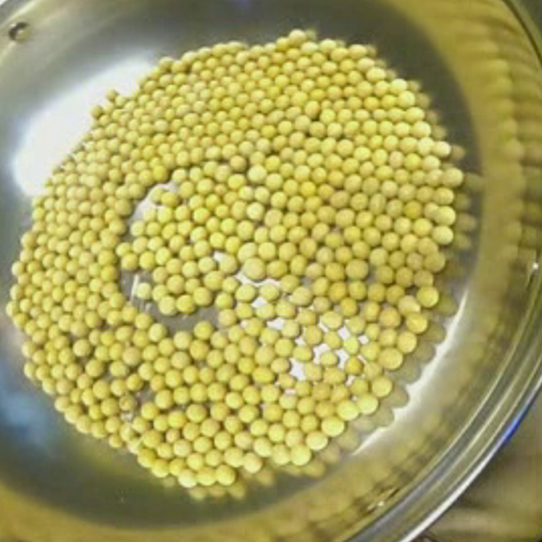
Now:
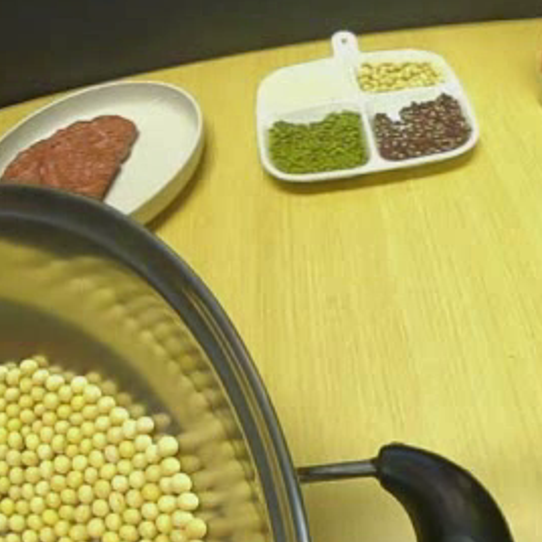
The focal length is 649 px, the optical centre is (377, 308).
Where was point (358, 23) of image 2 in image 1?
out of view
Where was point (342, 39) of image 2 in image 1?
out of view
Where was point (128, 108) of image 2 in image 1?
out of view
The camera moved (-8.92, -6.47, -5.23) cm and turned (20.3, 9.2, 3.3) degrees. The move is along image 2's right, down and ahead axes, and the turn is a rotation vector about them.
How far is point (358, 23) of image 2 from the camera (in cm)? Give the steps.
In image 1: out of view, so can't triangulate
Depth ~ 51.7 cm
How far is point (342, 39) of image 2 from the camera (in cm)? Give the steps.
In image 1: out of view, so can't triangulate
Depth ~ 49.8 cm
